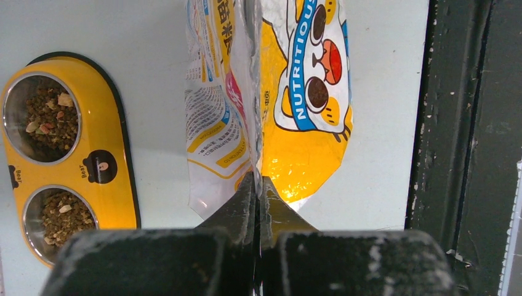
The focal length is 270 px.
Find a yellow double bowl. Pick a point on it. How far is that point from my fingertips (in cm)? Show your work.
Where the fingertips would meet: at (258, 180), depth ≈ 14.9 cm
Yellow double bowl: at (100, 184), depth ≈ 39.7 cm
Ahead = object depth - fingertip depth = 39.7 - 14.9 = 24.8 cm
Right of the fingertips ≈ -24.2 cm
Down from the fingertips ≈ 3.7 cm
Distance = sqrt(ahead^2 + right^2 + down^2) = sqrt(24.8^2 + (-24.2)^2 + 3.7^2) = 34.8 cm
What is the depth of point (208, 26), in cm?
19.8
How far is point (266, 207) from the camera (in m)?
0.096
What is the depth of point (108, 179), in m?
0.403
